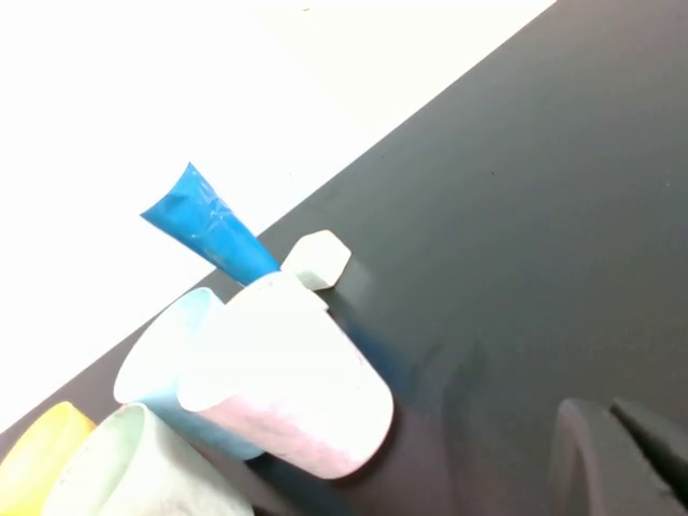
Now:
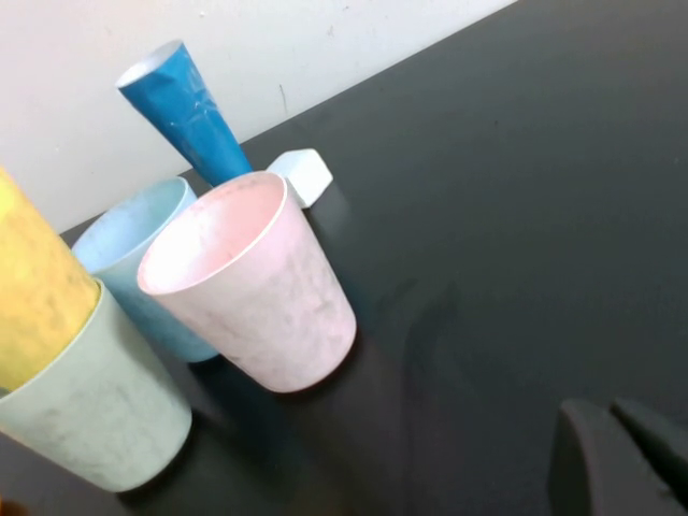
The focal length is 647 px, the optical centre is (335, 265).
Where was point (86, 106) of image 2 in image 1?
[116, 227]
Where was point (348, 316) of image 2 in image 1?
[383, 392]
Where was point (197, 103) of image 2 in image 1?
[212, 213]
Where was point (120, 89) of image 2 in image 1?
[141, 215]
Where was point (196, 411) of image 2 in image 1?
[257, 508]
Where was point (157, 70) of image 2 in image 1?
[170, 192]
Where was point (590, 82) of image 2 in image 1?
[575, 119]
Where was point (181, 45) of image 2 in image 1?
[188, 164]
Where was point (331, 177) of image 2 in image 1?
[350, 253]
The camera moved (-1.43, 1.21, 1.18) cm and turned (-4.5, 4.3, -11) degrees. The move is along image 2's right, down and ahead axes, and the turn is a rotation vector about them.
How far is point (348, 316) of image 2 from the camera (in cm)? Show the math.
Match in image 1: (383, 392)
Lens distortion: small
Without the rotation = (383, 392) rotated by (4.5, -4.3, 11) degrees = (314, 342)
Disparity in x = 314 - 348 = -34 px
Pixels from centre = 314 - 335 = -21 px
Depth = (focal length × move right - pixels from centre × move ahead) / disparity = (647 × (-1.43) - (-21) × 1.18) / (-34) = (-925.21 - (-24.78)) / (-34) = -900.43 / (-34) = 26.5 cm
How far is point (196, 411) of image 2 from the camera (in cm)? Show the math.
Match in image 1: (257, 508)
Lens distortion: small
Without the rotation = (257, 508) rotated by (4.5, -4.3, 11) degrees = (170, 431)
Disparity in x = 170 - 196 = -26 px
Pixels from centre = 170 - 335 = -165 px
Depth = (focal length × move right - pixels from centre × move ahead) / disparity = (647 × (-1.43) - (-165) × 1.18) / (-26) = (-925.21 - (-194.7)) / (-26) = -730.51 / (-26) = 28.1 cm
